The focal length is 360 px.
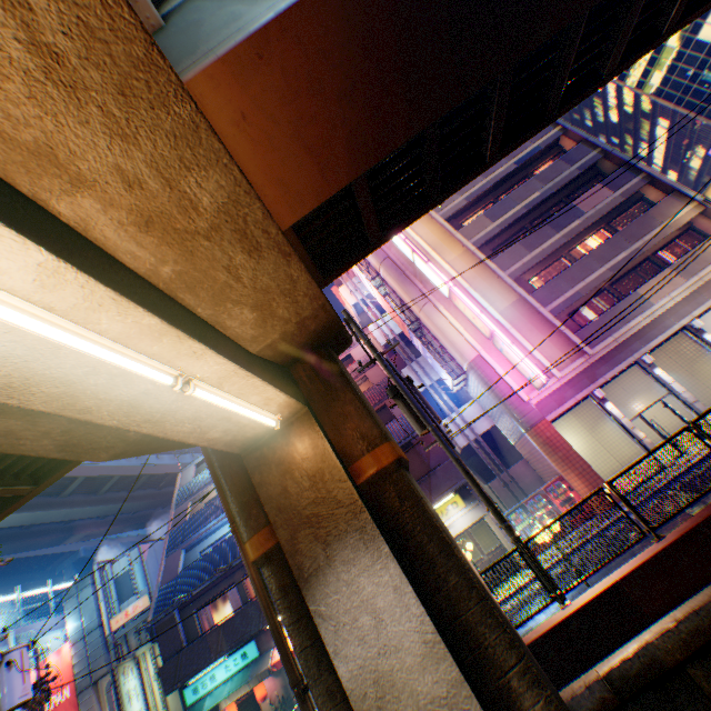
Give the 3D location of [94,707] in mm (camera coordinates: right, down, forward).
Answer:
(-14565, 19658, 19875)

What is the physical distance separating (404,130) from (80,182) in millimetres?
4060

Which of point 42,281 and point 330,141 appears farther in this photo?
point 330,141

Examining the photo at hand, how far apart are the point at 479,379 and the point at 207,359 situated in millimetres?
17704

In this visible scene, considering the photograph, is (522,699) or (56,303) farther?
(522,699)

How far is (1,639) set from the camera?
1137 centimetres

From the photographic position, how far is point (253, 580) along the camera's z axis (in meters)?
6.42

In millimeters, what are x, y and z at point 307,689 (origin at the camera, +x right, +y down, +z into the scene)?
(-774, 5345, 5691)

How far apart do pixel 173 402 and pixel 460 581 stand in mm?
4838

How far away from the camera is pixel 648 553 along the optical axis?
22.5 feet

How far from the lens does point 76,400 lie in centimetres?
359

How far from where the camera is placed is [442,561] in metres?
5.47

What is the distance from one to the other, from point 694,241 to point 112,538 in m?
73.2

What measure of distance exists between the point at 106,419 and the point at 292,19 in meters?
4.58

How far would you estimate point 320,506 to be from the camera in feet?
19.3

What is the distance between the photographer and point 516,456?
76.6 feet

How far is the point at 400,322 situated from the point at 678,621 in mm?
19524

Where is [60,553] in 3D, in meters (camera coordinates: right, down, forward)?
(-38.87, 26.13, 46.84)

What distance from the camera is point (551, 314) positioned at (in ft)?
63.0

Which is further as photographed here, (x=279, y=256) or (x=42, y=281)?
(x=279, y=256)

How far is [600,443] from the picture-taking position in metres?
23.0

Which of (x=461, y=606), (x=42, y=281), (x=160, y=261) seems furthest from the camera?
(x=461, y=606)

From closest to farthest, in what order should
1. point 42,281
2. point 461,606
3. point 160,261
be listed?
point 42,281 < point 160,261 < point 461,606
